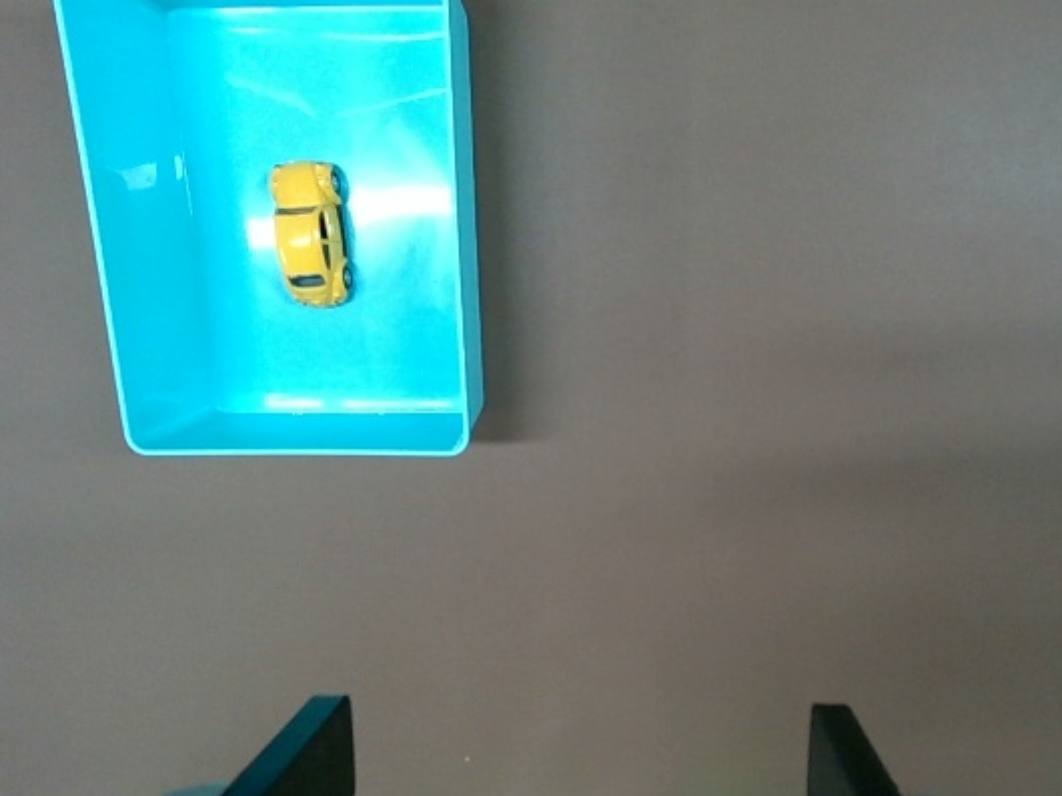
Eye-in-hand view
length (the small car at 311,243) (centimetres): 10.5
object width the small car at 311,243 (centimetres): 4.7
